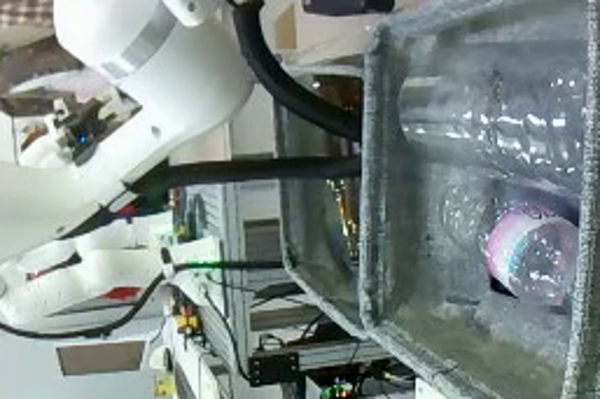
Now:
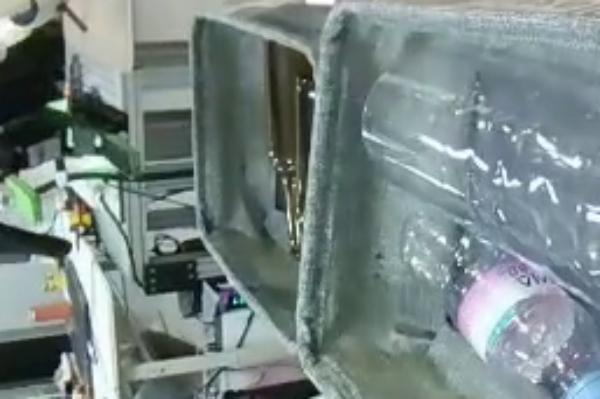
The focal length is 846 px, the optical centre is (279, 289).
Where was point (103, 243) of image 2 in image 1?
[210, 342]
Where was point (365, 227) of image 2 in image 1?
[414, 210]
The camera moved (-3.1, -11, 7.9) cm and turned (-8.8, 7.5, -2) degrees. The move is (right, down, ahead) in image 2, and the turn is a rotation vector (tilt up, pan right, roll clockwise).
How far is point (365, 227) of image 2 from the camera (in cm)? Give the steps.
In image 1: (414, 210)
Lens distortion: small
With the camera's turn undone = (414, 210) rotated by (8.8, -7.5, 2) degrees = (309, 81)
Parallax in y = 81 - 227 = -146 px
Pixels from centre = 81 - 289 = -208 px
Depth = (focal length * move down - pixels from centre * move ahead) / parallax = (846 * (-11) - (-208) * 7.9) / (-146) = (-9306 - (-1643.2)) / (-146) = -7662.8 / (-146) = 52.5 cm
